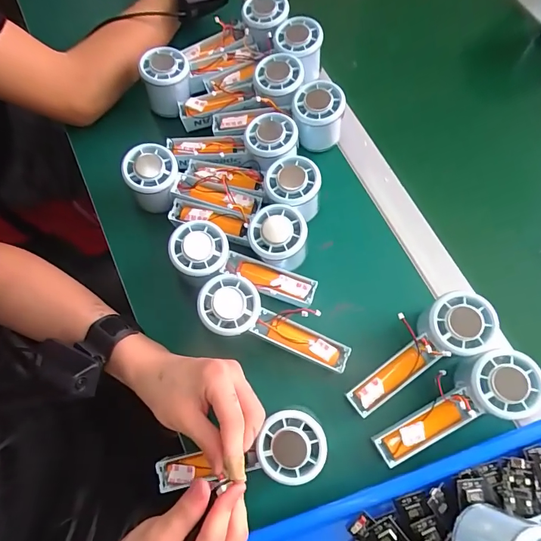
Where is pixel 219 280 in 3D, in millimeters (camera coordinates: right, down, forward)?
(-48, 9, 379)

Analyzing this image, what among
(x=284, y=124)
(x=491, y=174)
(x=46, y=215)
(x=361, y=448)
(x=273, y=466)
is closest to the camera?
(x=273, y=466)

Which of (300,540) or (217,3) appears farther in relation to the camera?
(217,3)

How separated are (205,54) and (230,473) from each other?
0.476 metres

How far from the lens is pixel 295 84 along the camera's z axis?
454 millimetres

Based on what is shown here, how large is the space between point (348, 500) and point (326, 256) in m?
0.280

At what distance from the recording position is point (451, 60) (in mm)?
1285

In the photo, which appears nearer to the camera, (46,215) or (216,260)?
(216,260)

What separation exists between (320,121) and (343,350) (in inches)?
9.69

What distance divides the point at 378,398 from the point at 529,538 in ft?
0.455

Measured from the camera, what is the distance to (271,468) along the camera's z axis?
1.082 feet

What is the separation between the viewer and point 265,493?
1.257 ft

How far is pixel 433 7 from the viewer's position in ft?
3.735

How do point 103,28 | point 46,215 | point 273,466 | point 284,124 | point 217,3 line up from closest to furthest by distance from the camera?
point 273,466, point 284,124, point 103,28, point 217,3, point 46,215

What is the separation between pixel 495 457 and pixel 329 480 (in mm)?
148

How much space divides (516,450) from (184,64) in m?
0.520

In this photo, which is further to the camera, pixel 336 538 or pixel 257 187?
pixel 257 187

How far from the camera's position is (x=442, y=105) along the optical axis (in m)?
1.534

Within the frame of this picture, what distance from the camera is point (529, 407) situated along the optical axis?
34.0 cm

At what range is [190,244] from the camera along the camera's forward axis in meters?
0.396

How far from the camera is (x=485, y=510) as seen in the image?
0.312 meters

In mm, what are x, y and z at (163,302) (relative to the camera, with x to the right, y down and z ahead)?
(-185, 55, 692)

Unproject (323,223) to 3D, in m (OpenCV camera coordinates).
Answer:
(0.068, -0.060, 0.522)
